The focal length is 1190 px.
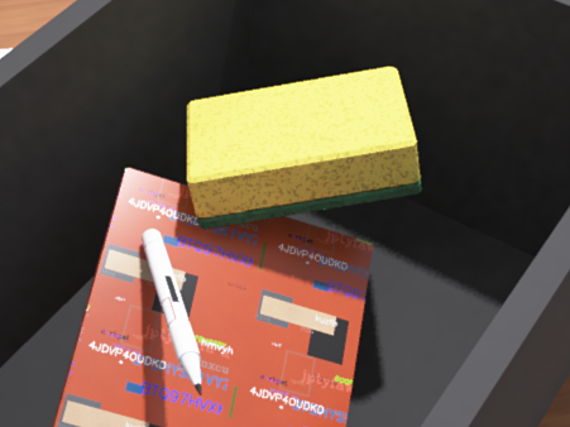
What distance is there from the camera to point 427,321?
64.9 cm

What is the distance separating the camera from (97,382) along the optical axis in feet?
1.72

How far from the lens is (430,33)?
2.063 feet

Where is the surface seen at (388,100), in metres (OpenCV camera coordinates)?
(0.050, -0.055, 0.579)

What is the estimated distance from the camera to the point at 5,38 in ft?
2.66

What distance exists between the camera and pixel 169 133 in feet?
2.19

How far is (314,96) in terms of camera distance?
1.944ft

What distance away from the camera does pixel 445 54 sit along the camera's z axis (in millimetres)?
632

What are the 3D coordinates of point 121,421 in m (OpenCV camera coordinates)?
(-0.072, 0.091, 0.520)

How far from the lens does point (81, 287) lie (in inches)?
25.72

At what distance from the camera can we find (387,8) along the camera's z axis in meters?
0.63

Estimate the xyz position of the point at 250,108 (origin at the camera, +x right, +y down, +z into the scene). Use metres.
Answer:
(-0.017, -0.053, 0.594)
